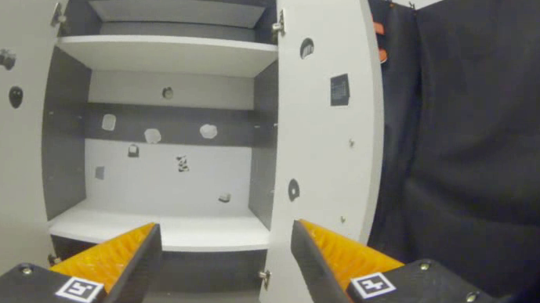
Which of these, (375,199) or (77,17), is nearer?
(375,199)

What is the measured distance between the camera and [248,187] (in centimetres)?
77.7

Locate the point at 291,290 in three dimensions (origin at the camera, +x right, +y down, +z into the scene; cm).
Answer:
(4.9, 26.7, 36.6)

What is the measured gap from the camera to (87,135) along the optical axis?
1.960 ft

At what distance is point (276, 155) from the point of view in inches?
20.52

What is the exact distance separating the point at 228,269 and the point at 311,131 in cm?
54.5

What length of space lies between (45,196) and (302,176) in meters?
0.504

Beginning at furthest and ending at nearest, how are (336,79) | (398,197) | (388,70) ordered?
(398,197), (388,70), (336,79)

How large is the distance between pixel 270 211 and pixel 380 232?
0.868 metres

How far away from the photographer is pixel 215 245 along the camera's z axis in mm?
465

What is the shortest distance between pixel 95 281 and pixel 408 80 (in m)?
1.246

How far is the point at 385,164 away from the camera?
3.350 feet

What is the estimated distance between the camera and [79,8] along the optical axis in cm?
36.2

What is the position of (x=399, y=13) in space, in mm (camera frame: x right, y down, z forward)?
(706, -745, 974)

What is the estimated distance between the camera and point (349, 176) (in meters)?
0.267

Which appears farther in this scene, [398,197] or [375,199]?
[398,197]

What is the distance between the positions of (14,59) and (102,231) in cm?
42.2

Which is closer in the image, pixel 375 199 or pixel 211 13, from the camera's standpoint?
pixel 375 199

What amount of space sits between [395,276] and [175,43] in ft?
1.676

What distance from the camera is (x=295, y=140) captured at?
1.320 ft

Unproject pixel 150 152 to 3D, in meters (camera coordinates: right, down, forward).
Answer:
(-0.344, 0.009, 0.670)

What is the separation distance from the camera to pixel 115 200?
0.647 metres

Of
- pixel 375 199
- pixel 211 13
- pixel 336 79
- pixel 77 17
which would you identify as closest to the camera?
pixel 375 199
